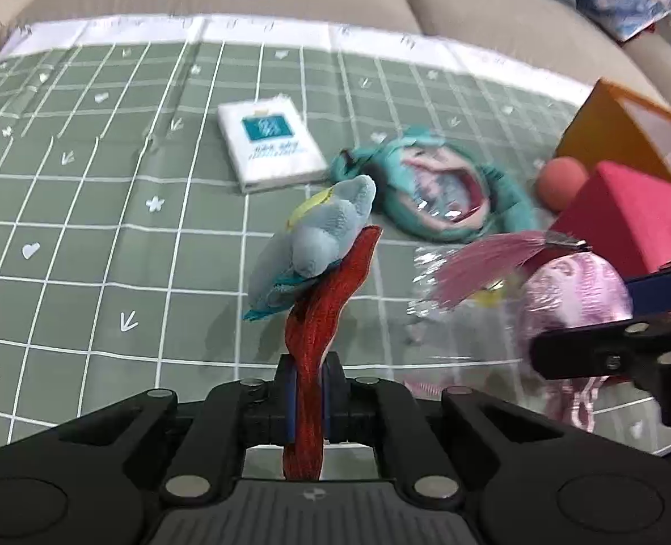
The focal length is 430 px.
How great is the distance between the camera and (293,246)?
0.134 meters

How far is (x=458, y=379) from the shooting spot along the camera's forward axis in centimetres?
26.3

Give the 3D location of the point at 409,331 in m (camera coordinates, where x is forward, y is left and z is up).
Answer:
(0.276, -0.049, -0.039)

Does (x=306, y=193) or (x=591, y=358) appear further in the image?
(x=306, y=193)

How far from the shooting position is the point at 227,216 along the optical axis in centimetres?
29.8

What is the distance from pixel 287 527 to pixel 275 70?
17.63 inches

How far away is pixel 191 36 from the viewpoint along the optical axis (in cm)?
43.7

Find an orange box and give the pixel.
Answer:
(653, 139)

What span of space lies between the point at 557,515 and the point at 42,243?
0.326m

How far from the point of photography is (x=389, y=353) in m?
0.265

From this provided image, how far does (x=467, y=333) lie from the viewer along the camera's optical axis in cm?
28.3

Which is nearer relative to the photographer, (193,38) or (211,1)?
(193,38)

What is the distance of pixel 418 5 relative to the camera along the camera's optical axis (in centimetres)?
64.3

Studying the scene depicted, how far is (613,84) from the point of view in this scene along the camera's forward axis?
1.129ft

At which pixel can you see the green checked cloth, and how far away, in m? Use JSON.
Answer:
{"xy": [85, 236], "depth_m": 0.265}

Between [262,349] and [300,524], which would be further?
[262,349]

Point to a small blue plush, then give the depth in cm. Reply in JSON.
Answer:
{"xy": [312, 239], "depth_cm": 13.0}

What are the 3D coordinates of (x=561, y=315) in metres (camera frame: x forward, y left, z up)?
(0.142, -0.085, -0.016)

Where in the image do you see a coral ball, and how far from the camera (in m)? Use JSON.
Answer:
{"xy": [562, 179], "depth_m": 0.348}

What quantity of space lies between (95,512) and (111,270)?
243 millimetres

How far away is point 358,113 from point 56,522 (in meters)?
0.408
